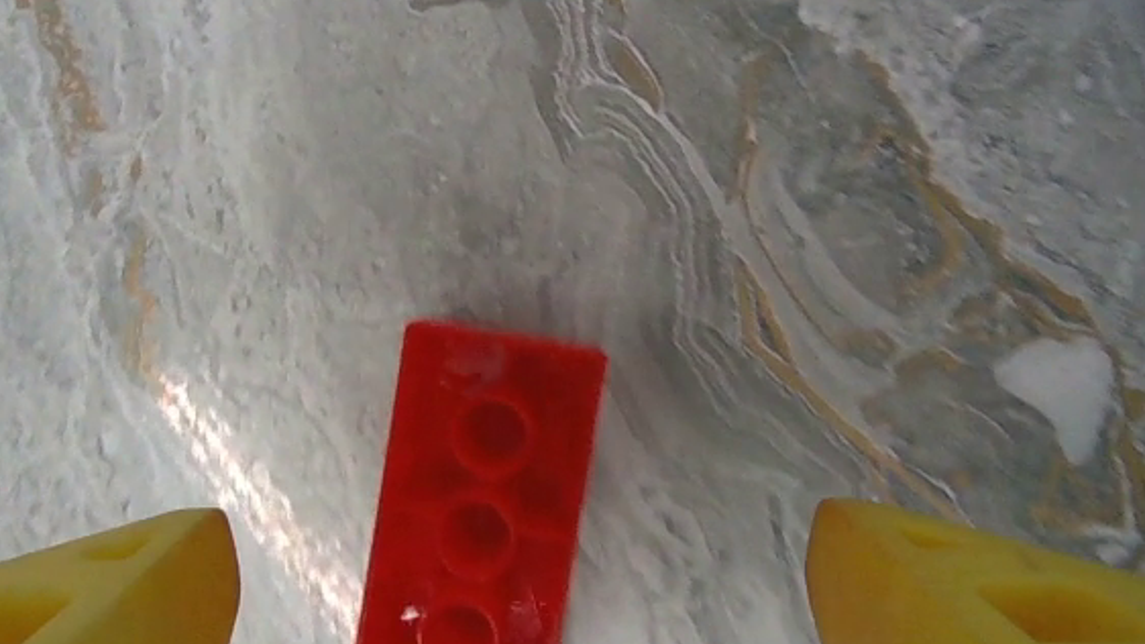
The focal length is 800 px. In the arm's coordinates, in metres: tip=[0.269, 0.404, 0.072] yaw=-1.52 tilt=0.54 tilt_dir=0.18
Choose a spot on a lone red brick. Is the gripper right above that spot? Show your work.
Lone red brick: pixel (477, 528)
Spot straight below the gripper: (539, 490)
Gap right in the image ≈ -0.010 m
Gap up in the image ≈ -0.006 m
Image right, in the arm's axes = (cos(yaw), sin(yaw)) = (cos(-1.52), sin(-1.52)) = (0.051, -0.999)
Image up, in the arm's axes = (-sin(yaw), cos(yaw)) = (0.999, 0.051)
Move = gap right · image right + gap up · image up = -0.010 · (0.051, -0.999) + (-0.006) · (0.999, 0.051) = (-0.007, 0.010) m
Goal = tip + move = (0.269, 0.404) + (-0.007, 0.010) = (0.262, 0.414) m
Length of the move = √((-0.007)² + 0.010²) = 0.012 m
Lined up (within 0.02 m)? 0.012 < 0.02, so yes
